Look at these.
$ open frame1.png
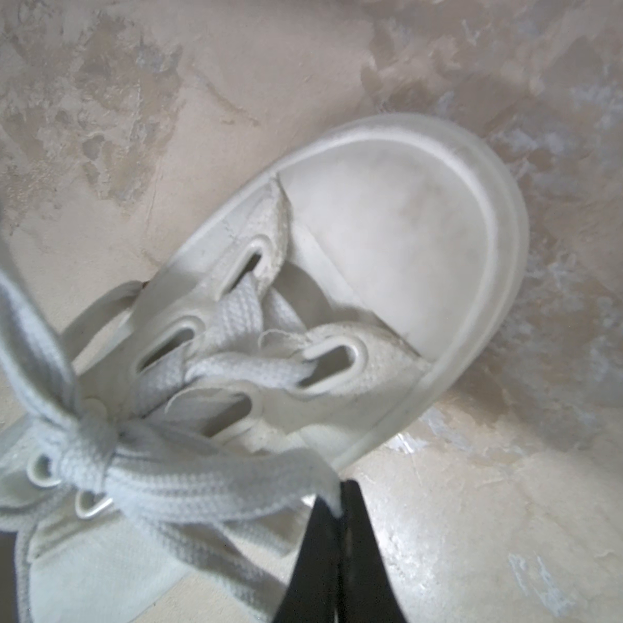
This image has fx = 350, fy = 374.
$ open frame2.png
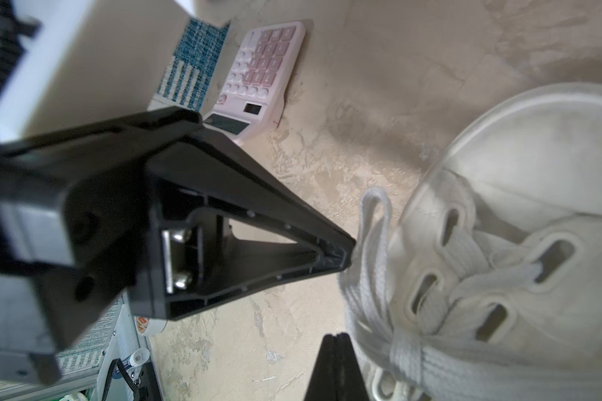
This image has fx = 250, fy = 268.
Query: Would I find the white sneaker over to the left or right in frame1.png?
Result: Left
